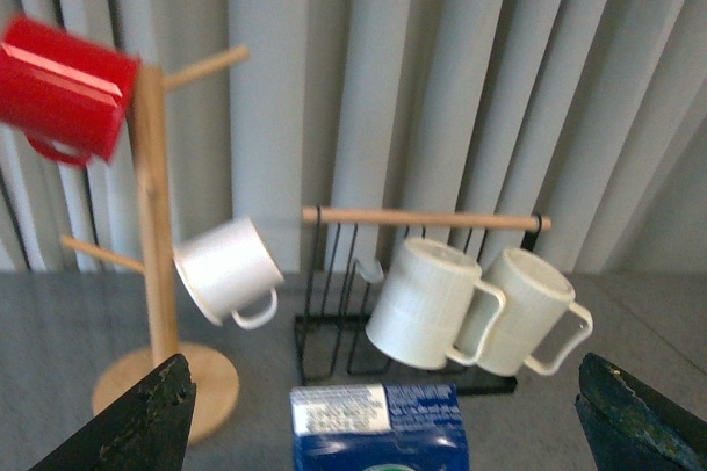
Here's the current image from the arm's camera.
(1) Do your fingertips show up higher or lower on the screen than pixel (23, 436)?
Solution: higher
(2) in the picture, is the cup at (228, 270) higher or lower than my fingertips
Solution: higher
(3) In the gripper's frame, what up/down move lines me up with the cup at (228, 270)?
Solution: down: 4.6 inches
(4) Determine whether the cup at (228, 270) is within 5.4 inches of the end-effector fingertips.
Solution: no
